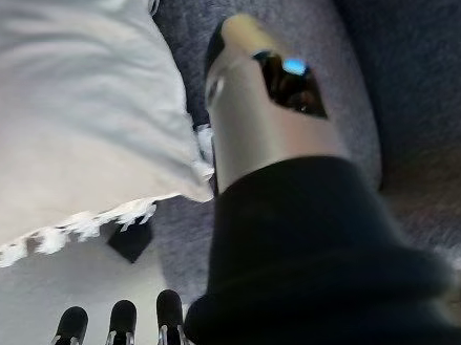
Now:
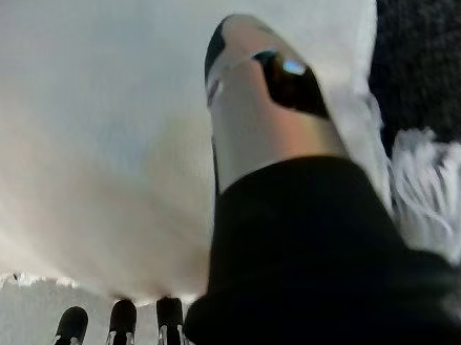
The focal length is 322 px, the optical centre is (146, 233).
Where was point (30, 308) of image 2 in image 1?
[11, 286]
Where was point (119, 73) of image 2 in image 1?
[100, 114]
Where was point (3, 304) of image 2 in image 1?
out of view
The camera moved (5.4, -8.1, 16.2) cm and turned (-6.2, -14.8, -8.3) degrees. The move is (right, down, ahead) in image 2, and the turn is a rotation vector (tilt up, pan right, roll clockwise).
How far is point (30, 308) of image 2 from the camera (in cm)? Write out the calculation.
In image 1: (11, 286)
Lens distortion: small
With the camera's turn undone = (11, 286) rotated by (6.2, 14.8, 8.3) degrees = (98, 236)
Parallax in y = 236 - 308 = -72 px
Pixels from centre = 236 - 233 = 3 px
Depth = (focal length · move down - pixels from centre · move ahead) / parallax = (322 · (-8.1) - 3 · 16.2) / (-72) = (-2608.2 - 48.6) / (-72) = -2656.8 / (-72) = 36.9 cm
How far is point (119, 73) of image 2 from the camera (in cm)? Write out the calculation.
In image 1: (100, 114)
Lens distortion: small
With the camera's turn undone = (100, 114) rotated by (6.2, 14.8, 8.3) degrees = (205, 72)
Parallax in x = 205 - 119 = 86 px
Pixels from centre = 205 - 146 = 59 px
Depth = (focal length · move right - pixels from centre · move ahead) / parallax = (322 · 5.4 - 59 · 16.2) / 86 = (1738.8 - 955.8) / 86 = 783 / 86 = 9.1 cm
